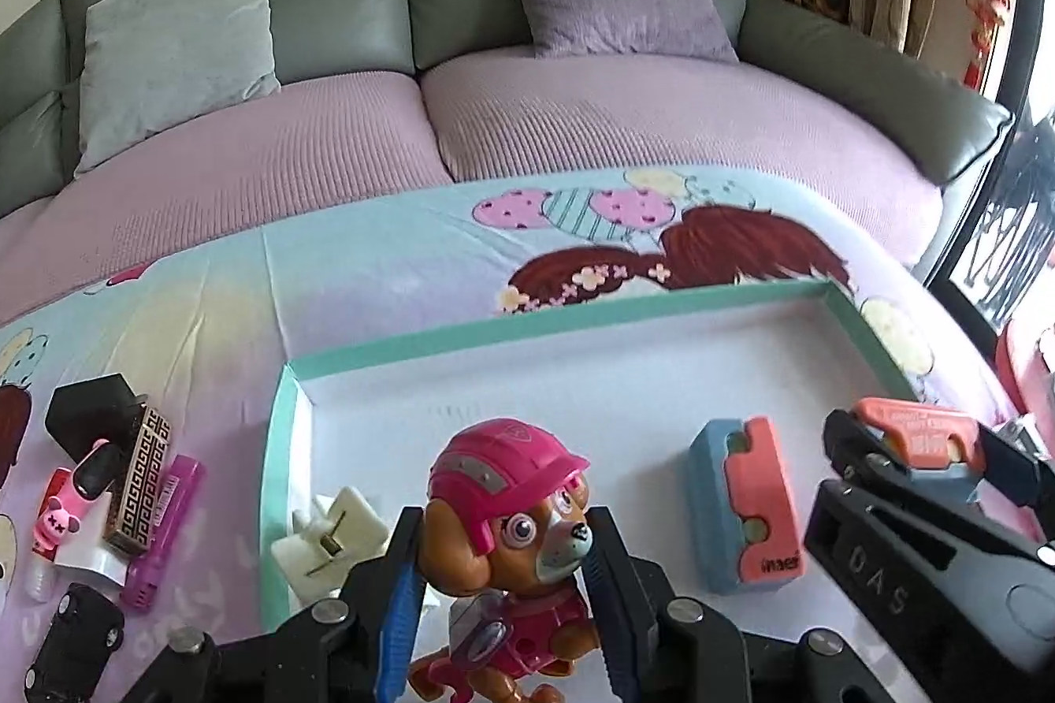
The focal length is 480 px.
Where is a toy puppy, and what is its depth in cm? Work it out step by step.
Position in the image: (511, 550)
Endpoints: (418, 566), (575, 576)
Size in the image = √((575 - 418)² + (576 - 566)²) = 157 px
Real size ≈ 3.4 cm
Distance from the camera = focal length · real size / size in the image = 480 · 3.4 / 157 = 10.4 cm
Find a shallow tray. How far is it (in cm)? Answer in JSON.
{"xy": [503, 329], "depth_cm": 21.3}
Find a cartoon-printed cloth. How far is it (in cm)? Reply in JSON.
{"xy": [204, 298], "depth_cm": 28.3}
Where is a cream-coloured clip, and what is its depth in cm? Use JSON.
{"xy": [334, 542], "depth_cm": 13.8}
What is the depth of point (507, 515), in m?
0.098
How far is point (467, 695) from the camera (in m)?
0.111
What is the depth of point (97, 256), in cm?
36.3
